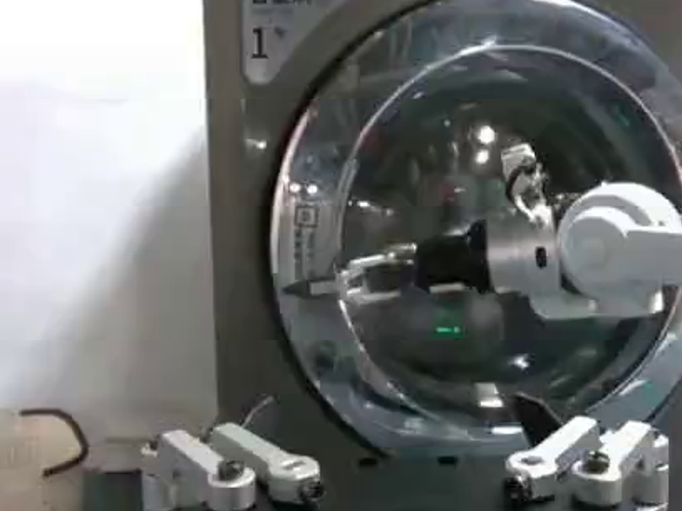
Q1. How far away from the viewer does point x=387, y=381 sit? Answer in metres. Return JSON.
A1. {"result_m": 0.613}

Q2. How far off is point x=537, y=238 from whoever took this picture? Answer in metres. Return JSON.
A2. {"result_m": 0.444}

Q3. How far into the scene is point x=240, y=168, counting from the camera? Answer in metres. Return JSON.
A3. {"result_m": 0.644}

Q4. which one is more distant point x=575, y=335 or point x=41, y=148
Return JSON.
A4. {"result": "point x=41, y=148"}

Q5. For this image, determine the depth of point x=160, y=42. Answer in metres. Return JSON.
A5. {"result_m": 1.471}

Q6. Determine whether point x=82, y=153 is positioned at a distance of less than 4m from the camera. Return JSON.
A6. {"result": true}

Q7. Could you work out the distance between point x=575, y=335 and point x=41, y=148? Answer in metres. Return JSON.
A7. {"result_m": 1.378}

